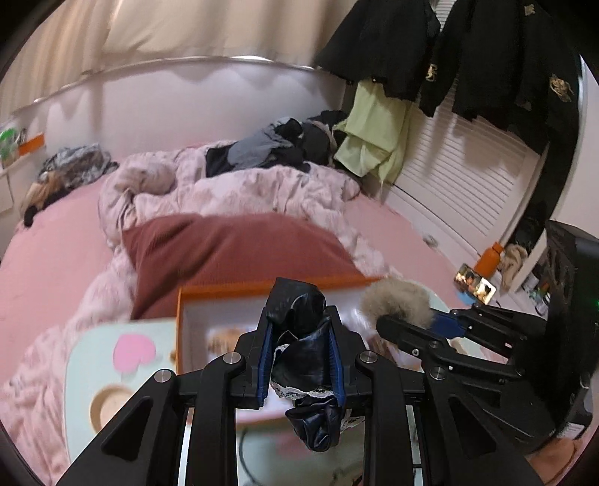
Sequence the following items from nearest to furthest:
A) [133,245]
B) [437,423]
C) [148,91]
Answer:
[437,423] < [133,245] < [148,91]

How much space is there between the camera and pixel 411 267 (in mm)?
671

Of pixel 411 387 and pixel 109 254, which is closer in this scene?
pixel 411 387

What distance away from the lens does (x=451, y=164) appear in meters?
0.700

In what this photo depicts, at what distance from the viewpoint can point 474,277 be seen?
0.594 meters

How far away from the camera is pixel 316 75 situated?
1021mm

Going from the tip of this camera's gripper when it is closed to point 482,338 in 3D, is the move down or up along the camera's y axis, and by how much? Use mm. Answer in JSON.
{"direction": "down", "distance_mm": 28}

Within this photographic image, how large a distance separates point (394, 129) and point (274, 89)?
2.200 ft

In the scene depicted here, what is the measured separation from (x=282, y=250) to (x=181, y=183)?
593 mm

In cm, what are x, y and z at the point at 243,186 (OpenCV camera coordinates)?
(-13.5, -16.4, 53.5)

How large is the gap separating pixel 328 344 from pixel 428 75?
859 mm

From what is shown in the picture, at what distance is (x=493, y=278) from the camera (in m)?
0.587

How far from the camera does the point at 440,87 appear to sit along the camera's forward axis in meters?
0.510

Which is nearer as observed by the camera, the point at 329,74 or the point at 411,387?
the point at 411,387

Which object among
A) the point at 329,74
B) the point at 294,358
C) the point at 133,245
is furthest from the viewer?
the point at 329,74

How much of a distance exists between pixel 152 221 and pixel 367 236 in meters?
0.647

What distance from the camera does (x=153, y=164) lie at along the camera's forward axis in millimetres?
525

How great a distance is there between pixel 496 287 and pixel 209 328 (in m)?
0.814

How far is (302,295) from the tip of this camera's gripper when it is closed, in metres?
0.031

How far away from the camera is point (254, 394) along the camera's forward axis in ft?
0.206

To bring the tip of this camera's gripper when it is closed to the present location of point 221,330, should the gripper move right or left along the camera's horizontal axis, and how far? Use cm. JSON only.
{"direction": "left", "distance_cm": 8.4}

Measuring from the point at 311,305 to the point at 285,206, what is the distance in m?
0.484

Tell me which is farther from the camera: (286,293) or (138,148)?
(138,148)

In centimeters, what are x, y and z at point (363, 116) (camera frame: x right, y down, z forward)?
(27.8, -59.2, 83.8)

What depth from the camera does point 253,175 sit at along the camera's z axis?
561 mm

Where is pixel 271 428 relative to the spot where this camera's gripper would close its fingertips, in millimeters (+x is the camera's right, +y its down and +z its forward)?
(-26, 133, 43)

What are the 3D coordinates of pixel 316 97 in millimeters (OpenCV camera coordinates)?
(101, -910, 1114)
